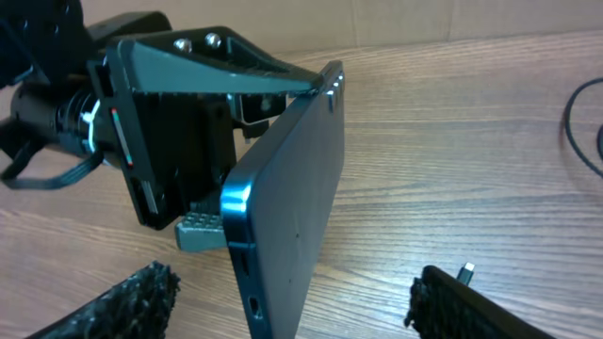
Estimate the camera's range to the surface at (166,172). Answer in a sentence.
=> From the look of it, the surface at (166,172) is 16.1 centimeters from the camera.
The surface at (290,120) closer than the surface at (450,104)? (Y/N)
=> Y
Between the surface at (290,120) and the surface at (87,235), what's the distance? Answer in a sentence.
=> The surface at (290,120) and the surface at (87,235) sit about 55.2 centimeters from each other.
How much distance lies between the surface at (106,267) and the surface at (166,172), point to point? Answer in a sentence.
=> From the surface at (106,267) to the surface at (166,172) it is 40.8 centimeters.
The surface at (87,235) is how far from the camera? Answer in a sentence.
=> Relative to the camera, the surface at (87,235) sits at a depth of 50.8 centimeters.
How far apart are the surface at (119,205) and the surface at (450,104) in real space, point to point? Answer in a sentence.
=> Going straight from the surface at (119,205) to the surface at (450,104) covers 55.2 centimeters.
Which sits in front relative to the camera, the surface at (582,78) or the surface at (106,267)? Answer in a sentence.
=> Of the surface at (582,78) and the surface at (106,267), nearest the camera position is the surface at (582,78).
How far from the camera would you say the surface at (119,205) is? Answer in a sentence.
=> In camera coordinates, the surface at (119,205) has a depth of 51.9 centimeters.
